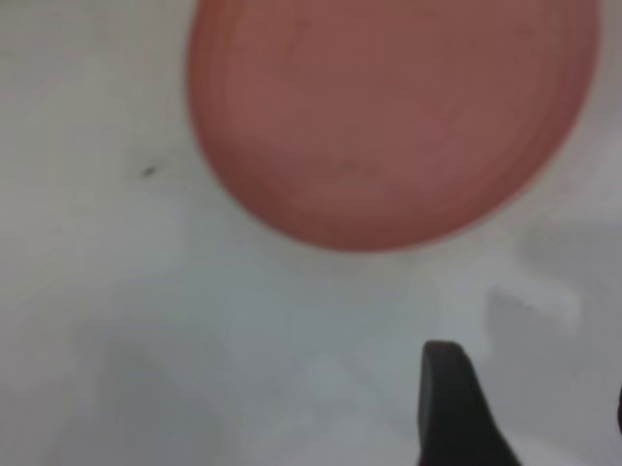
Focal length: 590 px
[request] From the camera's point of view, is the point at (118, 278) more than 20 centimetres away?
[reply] Yes
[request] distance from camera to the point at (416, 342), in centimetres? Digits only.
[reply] 29.1
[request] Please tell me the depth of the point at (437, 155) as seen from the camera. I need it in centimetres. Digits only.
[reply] 29.3
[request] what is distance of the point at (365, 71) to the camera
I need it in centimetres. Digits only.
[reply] 30.9
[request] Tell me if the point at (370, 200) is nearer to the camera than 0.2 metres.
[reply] No
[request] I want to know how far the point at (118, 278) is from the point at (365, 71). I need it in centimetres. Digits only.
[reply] 18.2
